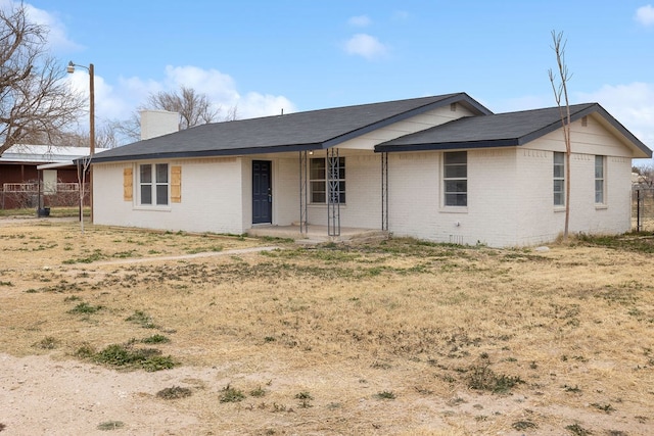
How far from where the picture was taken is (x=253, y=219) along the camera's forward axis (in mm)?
19375

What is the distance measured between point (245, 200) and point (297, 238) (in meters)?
2.39

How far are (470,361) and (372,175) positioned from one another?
12679mm

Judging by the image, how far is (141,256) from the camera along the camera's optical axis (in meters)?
14.2

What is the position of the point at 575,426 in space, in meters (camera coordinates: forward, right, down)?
(4.42, 1.64, 1.38)

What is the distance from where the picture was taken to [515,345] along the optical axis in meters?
6.55

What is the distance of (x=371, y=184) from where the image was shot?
18.5 meters

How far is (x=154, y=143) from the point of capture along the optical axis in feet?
78.2

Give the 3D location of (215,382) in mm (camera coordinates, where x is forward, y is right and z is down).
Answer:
(5453, -912, 1341)

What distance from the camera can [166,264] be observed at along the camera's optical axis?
1273 cm

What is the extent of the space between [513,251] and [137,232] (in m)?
11.8

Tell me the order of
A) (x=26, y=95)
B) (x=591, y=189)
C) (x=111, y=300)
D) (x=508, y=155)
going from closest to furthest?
1. (x=111, y=300)
2. (x=508, y=155)
3. (x=591, y=189)
4. (x=26, y=95)

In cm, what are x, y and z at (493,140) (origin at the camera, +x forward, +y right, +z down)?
(1508, 374, -175)

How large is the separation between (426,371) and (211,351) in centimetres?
207

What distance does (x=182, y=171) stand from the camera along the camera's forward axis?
20672 mm

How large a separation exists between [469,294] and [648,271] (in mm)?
4477

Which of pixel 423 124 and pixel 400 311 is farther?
pixel 423 124

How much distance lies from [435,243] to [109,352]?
11.4 metres

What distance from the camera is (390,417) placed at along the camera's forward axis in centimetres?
464

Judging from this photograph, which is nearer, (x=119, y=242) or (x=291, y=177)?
(x=119, y=242)

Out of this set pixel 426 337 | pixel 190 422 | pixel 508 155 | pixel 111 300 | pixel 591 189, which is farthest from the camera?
pixel 591 189

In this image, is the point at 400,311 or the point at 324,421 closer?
the point at 324,421

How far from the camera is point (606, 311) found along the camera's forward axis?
8102 millimetres
